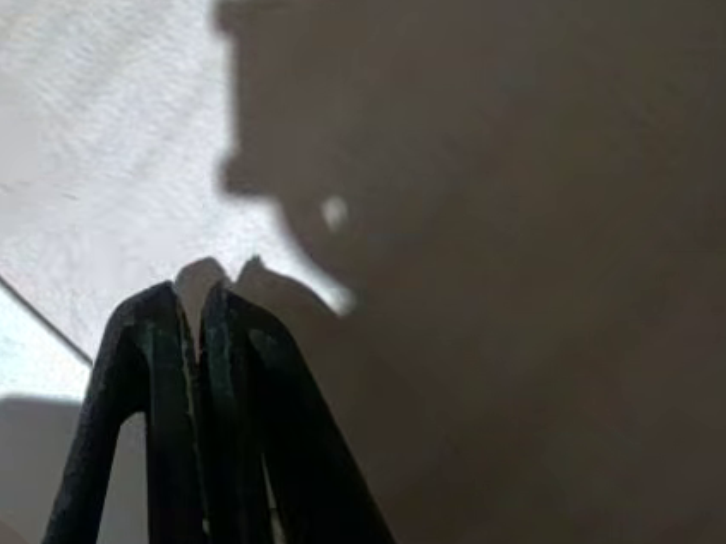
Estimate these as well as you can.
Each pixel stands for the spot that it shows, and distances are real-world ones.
Measure pixel x=227, y=155 to pixel x=611, y=95, straight line.
Answer: Roughly 43mm.
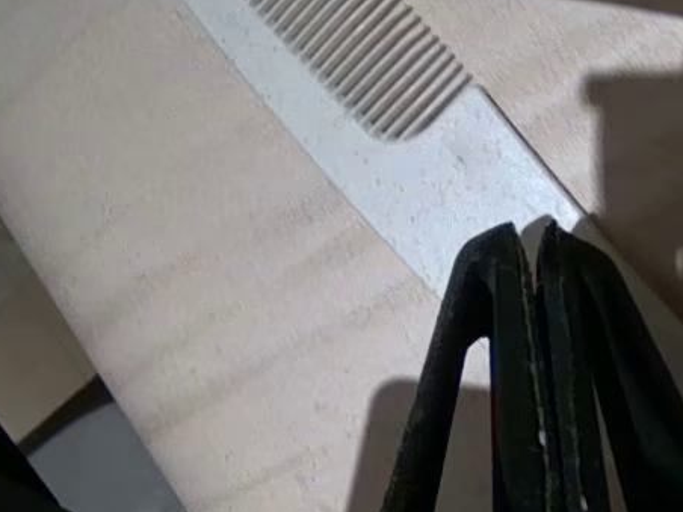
Measure pixel x=18, y=62 to the flat white comb at x=396, y=154, straight line.
Answer: Roughly 79mm.
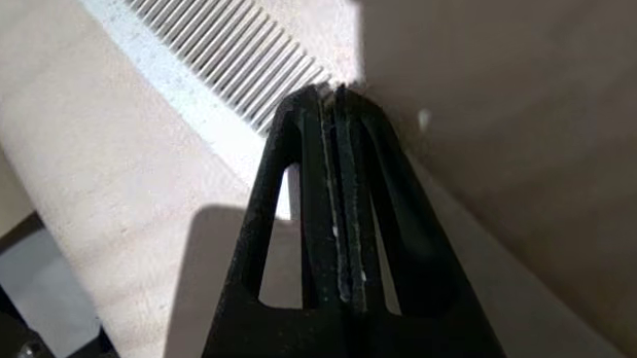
Measure the comb at x=186, y=26 to pixel x=511, y=159, straight line.
Answer: Roughly 68mm.
